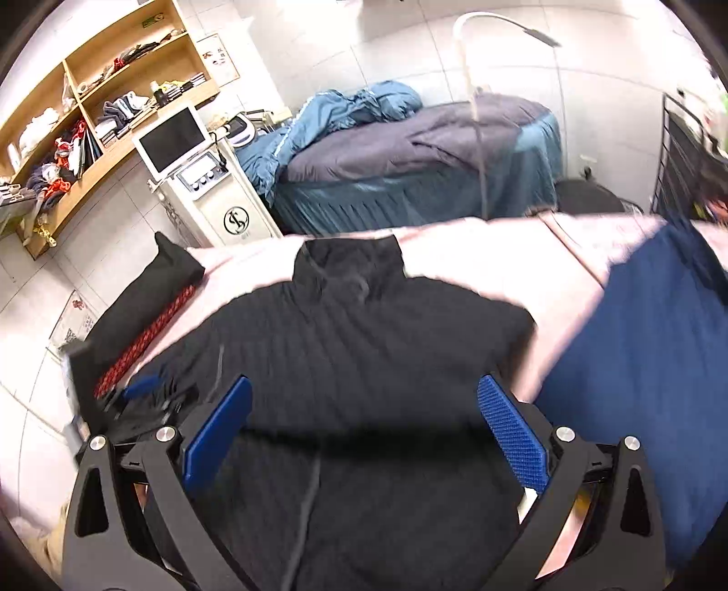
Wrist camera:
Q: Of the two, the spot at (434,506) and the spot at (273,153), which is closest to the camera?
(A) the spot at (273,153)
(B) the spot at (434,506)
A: (B)
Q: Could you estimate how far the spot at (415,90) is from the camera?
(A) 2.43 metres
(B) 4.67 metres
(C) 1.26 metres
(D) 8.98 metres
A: (C)
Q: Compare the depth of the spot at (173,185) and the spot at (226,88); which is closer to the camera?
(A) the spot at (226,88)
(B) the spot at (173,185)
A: (B)
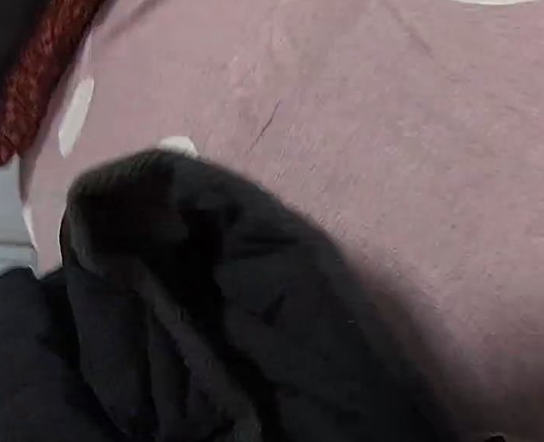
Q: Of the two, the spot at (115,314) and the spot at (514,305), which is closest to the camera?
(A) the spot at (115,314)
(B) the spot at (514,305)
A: (B)
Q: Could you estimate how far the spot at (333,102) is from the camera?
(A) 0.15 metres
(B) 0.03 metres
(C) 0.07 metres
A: (A)
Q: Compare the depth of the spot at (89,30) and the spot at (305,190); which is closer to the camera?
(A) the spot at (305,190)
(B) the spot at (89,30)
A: (A)
